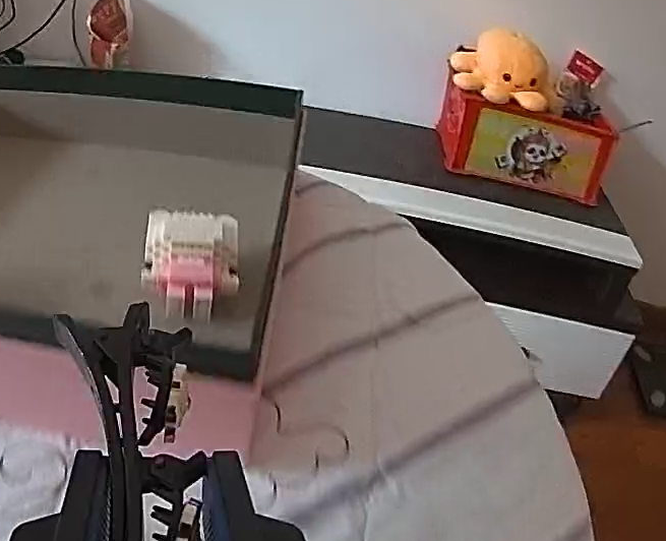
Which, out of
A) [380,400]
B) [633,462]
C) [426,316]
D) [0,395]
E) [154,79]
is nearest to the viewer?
[0,395]

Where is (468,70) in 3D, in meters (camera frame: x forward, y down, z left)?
(1.119, -0.367, -0.268)

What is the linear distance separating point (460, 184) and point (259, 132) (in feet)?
2.657

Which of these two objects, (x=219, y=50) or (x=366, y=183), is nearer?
(x=366, y=183)

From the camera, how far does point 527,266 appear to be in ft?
3.760

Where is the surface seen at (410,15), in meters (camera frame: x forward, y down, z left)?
(1.211, -0.513, -0.183)

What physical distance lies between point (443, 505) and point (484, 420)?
5.0 centimetres

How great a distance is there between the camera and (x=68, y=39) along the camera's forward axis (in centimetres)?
122.8

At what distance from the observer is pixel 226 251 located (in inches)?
11.17

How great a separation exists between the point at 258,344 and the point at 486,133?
3.340ft

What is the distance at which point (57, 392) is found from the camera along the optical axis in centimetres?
20.0

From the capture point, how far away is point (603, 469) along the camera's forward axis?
3.921ft

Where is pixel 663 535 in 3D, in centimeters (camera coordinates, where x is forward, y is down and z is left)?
(108.0, 50.0, -71.8)

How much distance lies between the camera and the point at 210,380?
19.3 centimetres

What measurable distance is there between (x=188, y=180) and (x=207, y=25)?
3.228 feet

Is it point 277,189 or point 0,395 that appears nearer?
point 0,395

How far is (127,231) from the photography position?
0.321m

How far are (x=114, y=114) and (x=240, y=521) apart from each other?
0.350 meters

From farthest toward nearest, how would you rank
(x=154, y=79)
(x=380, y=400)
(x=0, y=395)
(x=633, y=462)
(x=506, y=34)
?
(x=633, y=462)
(x=506, y=34)
(x=154, y=79)
(x=380, y=400)
(x=0, y=395)

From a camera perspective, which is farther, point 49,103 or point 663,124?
point 663,124

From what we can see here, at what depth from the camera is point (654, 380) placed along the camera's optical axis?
1.414 meters

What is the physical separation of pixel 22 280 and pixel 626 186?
1430mm

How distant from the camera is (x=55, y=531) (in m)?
0.077
